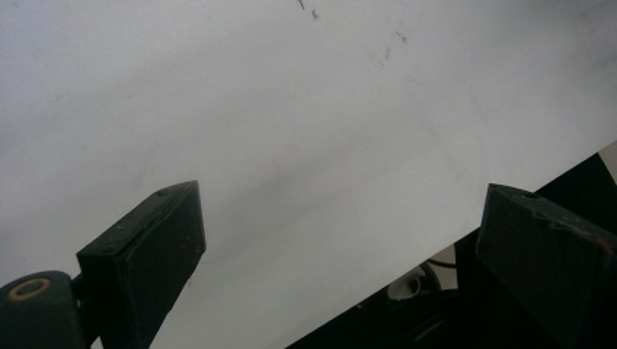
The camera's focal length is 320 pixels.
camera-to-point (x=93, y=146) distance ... 16.0 centimetres.
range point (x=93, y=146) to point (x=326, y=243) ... 13.8 centimetres.
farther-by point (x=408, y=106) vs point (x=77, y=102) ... 4.6 centimetres.
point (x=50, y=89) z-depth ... 15.4 centimetres.
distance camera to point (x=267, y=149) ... 18.2 centimetres.
